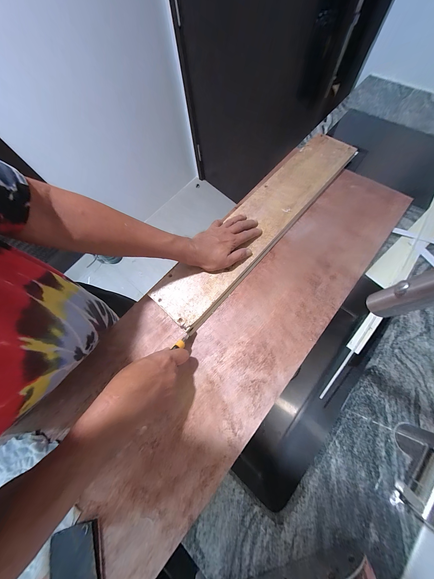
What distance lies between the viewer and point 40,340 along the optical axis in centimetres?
21.4

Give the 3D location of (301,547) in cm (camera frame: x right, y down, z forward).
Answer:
(12.2, 37.4, 26.7)

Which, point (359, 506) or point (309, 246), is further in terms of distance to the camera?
point (309, 246)

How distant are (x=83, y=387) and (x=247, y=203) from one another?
0.522m

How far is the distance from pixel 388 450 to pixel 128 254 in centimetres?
53.8

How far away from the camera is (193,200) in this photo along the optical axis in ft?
5.701

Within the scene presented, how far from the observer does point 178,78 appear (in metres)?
1.034

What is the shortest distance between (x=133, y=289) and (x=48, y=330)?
1.294 metres

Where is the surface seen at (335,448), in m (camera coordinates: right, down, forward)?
(0.196, 0.264, 0.305)

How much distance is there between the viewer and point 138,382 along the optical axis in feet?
0.780

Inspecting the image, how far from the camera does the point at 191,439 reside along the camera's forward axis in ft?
1.005

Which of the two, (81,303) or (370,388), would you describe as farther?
(370,388)

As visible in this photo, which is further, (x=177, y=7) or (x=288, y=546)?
(x=177, y=7)

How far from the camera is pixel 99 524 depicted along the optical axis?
27.3cm

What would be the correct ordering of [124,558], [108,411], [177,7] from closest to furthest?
1. [108,411]
2. [124,558]
3. [177,7]

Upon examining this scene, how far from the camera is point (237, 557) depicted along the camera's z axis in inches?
10.53

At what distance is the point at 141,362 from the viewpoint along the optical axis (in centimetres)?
26.5

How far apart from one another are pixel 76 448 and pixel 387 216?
2.246ft

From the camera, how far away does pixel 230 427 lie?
0.308 m

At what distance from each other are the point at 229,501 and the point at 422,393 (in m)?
0.376

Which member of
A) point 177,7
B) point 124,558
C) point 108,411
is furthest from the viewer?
point 177,7

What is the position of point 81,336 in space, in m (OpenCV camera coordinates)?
(-0.208, 0.073, 0.281)

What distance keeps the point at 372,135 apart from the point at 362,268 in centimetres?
56.0
